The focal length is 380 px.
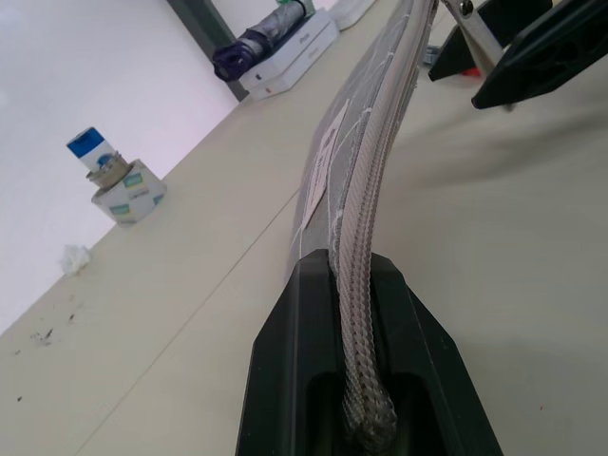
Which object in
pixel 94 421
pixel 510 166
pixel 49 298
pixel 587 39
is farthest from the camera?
pixel 49 298

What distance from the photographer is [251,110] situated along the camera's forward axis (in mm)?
616

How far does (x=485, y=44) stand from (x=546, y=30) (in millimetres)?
31

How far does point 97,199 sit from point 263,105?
0.930ft

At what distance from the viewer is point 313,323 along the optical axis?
0.064 m

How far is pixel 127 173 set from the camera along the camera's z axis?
1.686 feet

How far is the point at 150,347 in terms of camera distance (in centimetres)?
29.7

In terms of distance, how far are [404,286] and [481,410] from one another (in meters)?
0.024

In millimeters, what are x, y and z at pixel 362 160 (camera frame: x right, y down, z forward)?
(13, -15, 80)

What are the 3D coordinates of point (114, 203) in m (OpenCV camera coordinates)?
(-0.259, -0.038, 0.511)

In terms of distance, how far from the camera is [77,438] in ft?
0.871

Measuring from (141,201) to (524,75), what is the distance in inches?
19.15

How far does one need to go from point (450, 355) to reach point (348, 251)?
2.5 cm

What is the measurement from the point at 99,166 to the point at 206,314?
32.6cm

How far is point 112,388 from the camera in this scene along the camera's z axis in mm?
285

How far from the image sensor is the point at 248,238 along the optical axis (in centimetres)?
33.2

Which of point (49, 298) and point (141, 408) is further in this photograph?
point (49, 298)

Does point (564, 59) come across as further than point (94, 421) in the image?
No

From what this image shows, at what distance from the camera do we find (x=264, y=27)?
0.569 meters

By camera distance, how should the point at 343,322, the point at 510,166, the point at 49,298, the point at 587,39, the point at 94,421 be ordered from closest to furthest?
the point at 343,322 < the point at 587,39 < the point at 510,166 < the point at 94,421 < the point at 49,298

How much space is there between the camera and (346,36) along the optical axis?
0.606 m

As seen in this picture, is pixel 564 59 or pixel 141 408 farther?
pixel 141 408

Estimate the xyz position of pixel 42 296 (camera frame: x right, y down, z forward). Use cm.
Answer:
(-37.7, 9.5, 53.5)
